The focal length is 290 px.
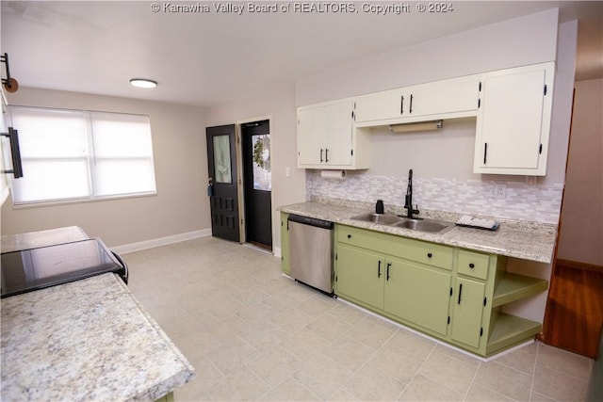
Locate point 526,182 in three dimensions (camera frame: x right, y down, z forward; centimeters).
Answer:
(175, -15, 222)

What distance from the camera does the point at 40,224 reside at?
3824 millimetres

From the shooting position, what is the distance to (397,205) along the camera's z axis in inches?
117

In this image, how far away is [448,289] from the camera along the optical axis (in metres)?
2.15

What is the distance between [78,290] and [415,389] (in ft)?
6.52

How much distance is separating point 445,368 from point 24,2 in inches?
143

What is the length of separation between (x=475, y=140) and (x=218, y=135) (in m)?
4.02

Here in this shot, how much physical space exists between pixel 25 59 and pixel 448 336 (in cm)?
443

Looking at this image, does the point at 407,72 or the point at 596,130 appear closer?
the point at 407,72

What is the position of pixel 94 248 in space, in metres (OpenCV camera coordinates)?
(-1.30, 0.30, 1.79)

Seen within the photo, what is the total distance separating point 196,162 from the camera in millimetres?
5297

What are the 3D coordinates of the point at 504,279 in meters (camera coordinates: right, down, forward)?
(1.61, 0.62, 2.26)

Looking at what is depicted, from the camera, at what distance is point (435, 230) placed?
260 cm

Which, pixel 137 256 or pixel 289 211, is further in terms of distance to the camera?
pixel 137 256

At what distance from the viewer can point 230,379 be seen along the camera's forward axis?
1942 millimetres

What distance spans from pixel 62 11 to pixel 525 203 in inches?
141

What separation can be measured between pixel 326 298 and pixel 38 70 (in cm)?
386

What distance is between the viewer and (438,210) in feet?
8.81

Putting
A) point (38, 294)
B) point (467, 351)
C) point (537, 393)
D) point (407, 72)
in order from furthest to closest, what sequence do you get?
point (407, 72) → point (467, 351) → point (537, 393) → point (38, 294)

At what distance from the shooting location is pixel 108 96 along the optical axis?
13.9 ft

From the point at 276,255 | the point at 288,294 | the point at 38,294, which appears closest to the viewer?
the point at 38,294

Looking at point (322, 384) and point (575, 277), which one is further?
point (575, 277)

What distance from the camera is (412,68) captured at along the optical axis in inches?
101
